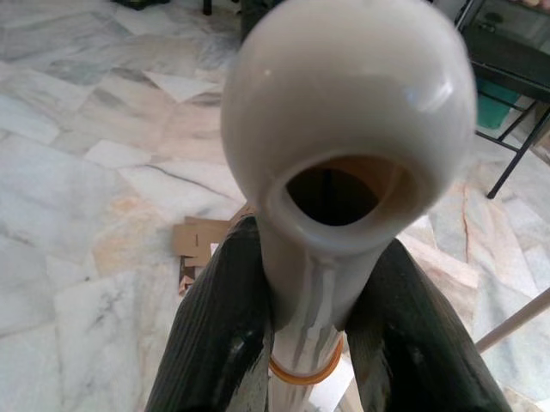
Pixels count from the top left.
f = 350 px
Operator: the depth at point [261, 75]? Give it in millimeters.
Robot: approximately 70 millimeters
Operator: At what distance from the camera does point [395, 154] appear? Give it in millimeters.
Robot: approximately 73 millimeters
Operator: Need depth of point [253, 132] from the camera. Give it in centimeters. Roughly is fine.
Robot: approximately 8 centimeters
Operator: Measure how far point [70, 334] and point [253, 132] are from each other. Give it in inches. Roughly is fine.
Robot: approximately 34 inches
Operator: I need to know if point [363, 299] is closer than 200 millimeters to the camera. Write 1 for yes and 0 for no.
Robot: 1
